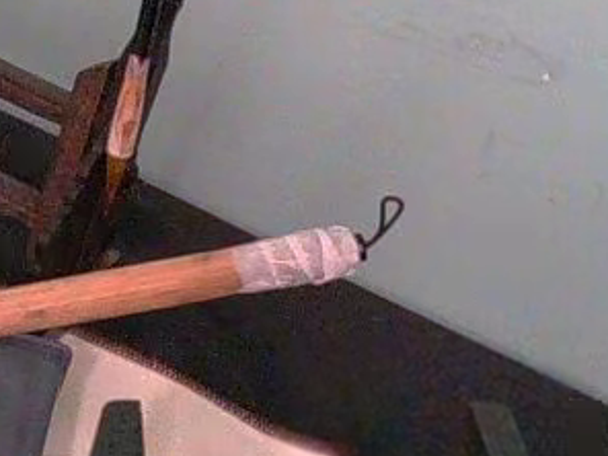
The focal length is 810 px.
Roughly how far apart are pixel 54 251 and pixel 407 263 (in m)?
0.229

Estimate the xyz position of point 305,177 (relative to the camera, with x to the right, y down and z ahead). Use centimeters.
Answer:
(0.0, -3.0, 46.7)

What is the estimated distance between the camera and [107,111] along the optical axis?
28.4 centimetres

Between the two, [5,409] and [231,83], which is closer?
[5,409]

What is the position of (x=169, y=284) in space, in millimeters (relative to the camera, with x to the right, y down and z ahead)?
(-37, 15, 222)

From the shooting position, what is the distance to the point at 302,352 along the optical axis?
403 mm

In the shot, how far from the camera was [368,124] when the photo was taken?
446 mm

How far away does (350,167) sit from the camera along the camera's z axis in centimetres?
45.9

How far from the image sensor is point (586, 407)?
45.4 centimetres

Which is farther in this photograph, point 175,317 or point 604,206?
point 604,206

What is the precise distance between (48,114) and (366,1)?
193 mm

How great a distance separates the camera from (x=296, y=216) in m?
0.479

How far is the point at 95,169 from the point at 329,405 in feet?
0.531

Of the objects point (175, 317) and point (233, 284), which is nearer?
point (233, 284)

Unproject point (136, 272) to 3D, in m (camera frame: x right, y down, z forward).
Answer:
(-0.047, 0.012, 0.224)

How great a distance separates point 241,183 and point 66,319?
260 mm

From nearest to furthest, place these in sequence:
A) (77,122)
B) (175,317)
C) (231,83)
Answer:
1. (77,122)
2. (175,317)
3. (231,83)

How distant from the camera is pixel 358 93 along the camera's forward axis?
0.440 meters

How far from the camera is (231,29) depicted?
441mm

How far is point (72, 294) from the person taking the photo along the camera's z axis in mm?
222

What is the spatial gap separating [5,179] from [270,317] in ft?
0.508

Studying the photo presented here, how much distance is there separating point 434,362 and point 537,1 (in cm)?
19.4

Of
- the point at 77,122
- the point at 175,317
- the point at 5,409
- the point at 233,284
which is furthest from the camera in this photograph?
the point at 175,317
